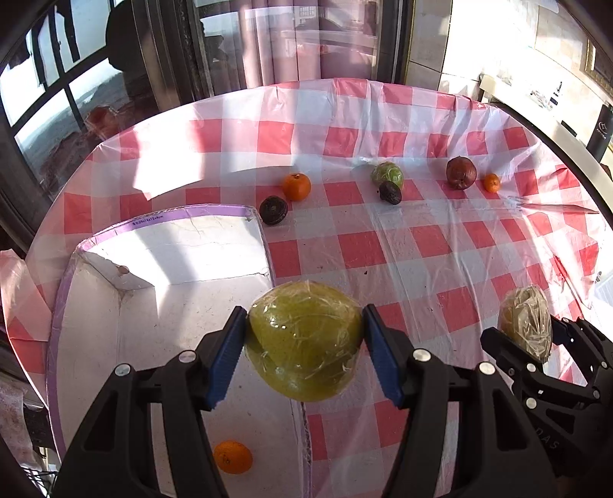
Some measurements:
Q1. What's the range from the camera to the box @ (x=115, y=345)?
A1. 232 millimetres.

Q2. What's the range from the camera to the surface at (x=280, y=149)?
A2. 349 millimetres.

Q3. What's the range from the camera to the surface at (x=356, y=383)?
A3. 219 millimetres.

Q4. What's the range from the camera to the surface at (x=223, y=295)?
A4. 277 millimetres.

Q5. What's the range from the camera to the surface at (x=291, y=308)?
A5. 102 millimetres.

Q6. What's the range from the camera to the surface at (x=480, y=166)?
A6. 390 millimetres.

